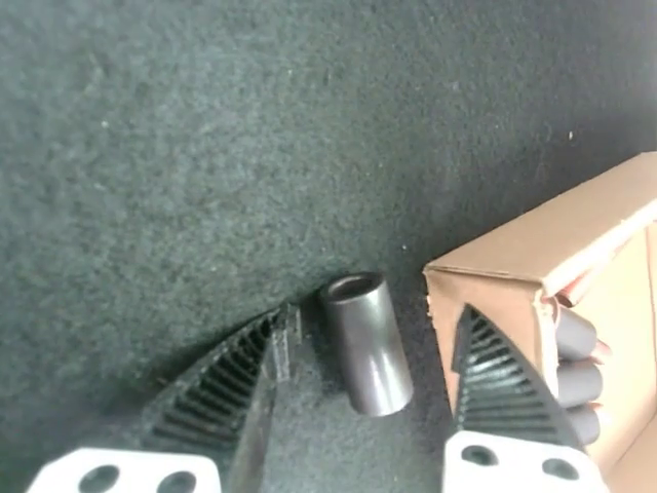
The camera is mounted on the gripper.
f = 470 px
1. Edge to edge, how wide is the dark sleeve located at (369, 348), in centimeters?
About 1.9 centimeters.
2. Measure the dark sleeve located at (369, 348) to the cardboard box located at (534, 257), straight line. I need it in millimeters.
About 63 millimeters.
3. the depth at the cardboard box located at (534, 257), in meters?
About 0.149 meters.
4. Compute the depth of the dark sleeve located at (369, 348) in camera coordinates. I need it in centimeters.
About 12.9 centimeters.
